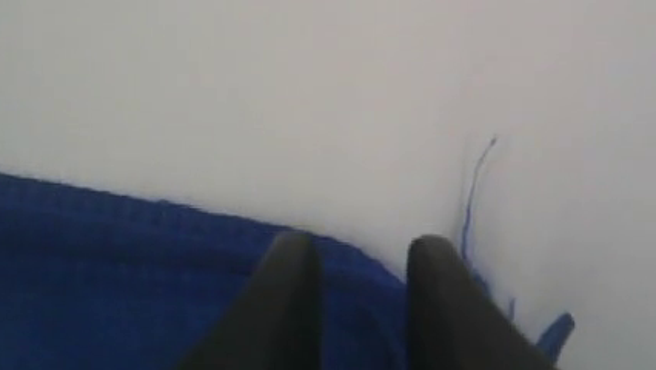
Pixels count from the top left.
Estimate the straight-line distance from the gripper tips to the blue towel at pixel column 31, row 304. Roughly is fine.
8 cm

